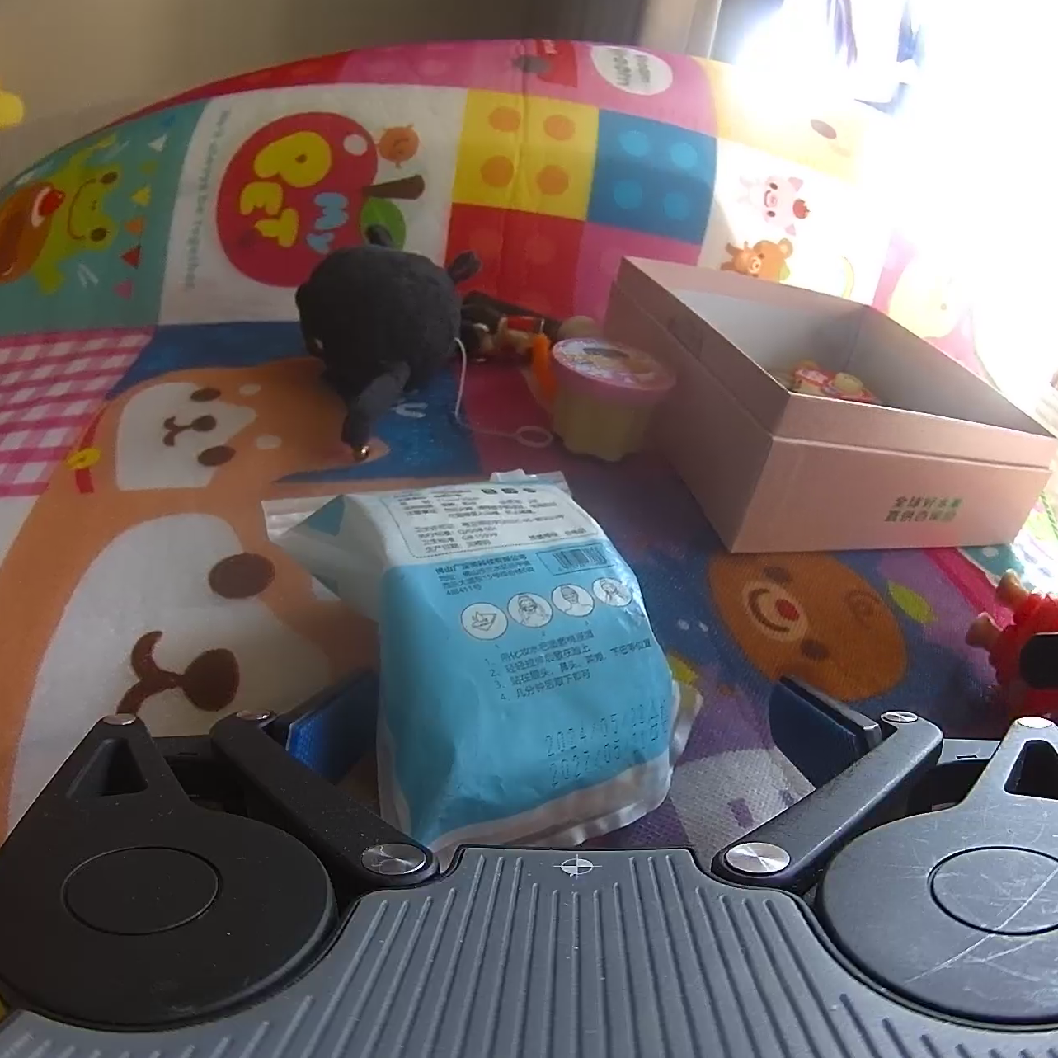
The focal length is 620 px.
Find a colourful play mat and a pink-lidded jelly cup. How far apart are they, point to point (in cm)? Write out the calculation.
Colourful play mat: at (119, 481), depth ≈ 20.5 cm
Pink-lidded jelly cup: at (610, 395), depth ≈ 24.4 cm
Difference across the image ≈ 20.6 cm
Depth difference = 24.4 - 20.5 = 3.9 cm
Distance = √(difference across the image² + depth difference²) = √(20.6² + 3.9²) = 21.0 cm
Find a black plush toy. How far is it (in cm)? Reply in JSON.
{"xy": [383, 325], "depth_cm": 25.4}
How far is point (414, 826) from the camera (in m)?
0.098
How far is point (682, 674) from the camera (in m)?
0.182
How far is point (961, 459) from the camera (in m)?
0.238
